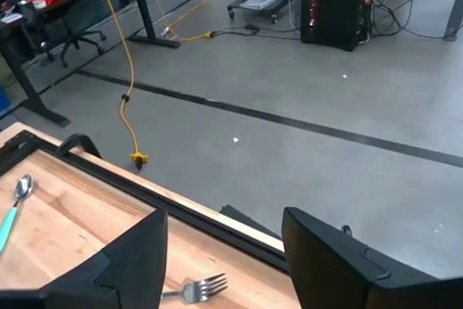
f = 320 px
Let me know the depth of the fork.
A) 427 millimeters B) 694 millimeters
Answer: A
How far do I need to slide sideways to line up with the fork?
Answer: left by 5 millimeters
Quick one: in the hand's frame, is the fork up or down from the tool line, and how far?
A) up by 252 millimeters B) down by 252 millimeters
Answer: B
